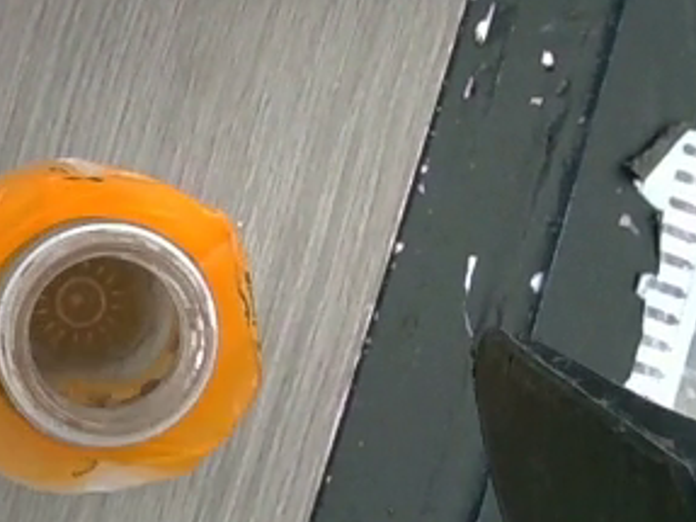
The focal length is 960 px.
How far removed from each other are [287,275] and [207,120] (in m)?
0.06

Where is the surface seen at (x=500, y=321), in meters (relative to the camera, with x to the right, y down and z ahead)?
(0.057, 0.023, 0.373)

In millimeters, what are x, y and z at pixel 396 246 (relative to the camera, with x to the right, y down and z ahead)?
(17, -6, 361)

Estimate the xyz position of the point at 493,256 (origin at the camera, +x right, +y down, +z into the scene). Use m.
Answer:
(0.054, -0.002, 0.372)

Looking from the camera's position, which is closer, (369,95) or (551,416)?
(551,416)

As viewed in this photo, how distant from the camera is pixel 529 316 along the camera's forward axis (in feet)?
1.24

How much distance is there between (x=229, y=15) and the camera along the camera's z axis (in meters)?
0.34

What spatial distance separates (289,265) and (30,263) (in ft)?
0.73

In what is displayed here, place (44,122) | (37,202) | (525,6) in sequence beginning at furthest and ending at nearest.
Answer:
(525,6)
(44,122)
(37,202)

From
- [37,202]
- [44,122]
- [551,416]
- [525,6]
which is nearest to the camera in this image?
[551,416]

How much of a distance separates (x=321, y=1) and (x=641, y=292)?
0.549 feet

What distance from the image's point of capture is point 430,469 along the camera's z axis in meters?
0.36

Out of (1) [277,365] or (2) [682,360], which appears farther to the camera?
(2) [682,360]

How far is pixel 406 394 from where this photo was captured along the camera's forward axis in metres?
0.36

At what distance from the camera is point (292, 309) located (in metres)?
0.35

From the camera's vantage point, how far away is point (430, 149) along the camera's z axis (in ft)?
1.20

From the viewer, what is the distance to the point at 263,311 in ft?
1.13

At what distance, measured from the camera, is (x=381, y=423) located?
358 millimetres

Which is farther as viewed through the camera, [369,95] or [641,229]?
[641,229]

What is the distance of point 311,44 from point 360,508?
171 millimetres

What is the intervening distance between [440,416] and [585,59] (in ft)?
0.49

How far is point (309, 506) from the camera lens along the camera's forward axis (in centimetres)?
35.0

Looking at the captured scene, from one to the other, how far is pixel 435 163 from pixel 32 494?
189 mm
